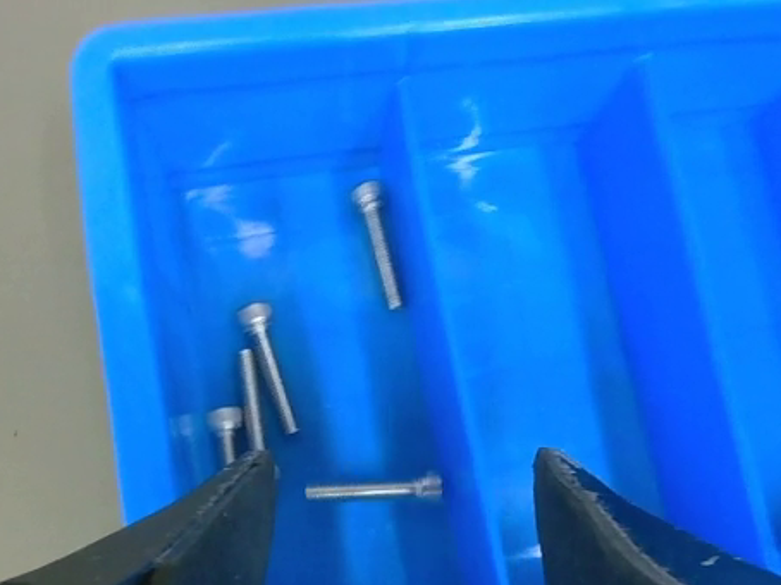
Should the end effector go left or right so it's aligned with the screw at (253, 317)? left
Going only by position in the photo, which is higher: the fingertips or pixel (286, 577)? the fingertips
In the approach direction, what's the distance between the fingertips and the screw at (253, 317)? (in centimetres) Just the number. 8.9
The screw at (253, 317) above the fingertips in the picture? yes
